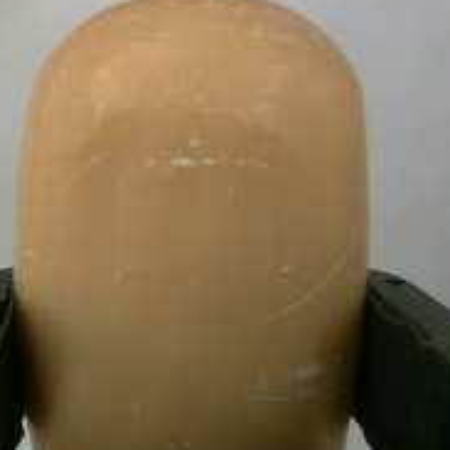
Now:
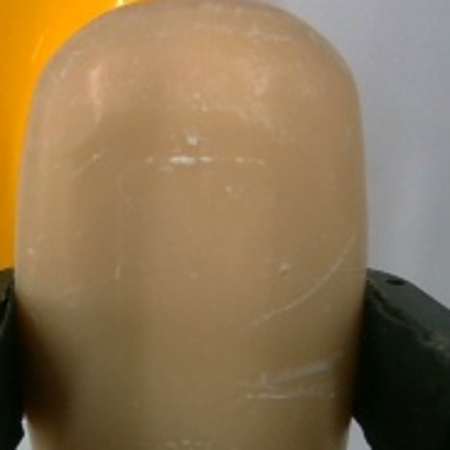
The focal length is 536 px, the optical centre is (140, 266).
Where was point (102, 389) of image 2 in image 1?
moved
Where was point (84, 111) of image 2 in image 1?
moved
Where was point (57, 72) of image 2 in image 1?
moved
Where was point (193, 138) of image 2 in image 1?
moved
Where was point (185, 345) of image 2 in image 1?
moved
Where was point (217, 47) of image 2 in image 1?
moved
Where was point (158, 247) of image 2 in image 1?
moved
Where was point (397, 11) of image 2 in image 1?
out of view
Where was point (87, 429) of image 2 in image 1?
moved
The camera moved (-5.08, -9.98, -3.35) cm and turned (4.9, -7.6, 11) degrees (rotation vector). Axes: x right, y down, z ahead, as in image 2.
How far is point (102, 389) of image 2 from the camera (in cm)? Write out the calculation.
In image 1: it moved, so can't triangulate
Depth by eye ≈ 7.9 cm
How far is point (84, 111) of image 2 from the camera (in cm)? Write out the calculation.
In image 1: it moved, so can't triangulate
Depth by eye ≈ 7.6 cm
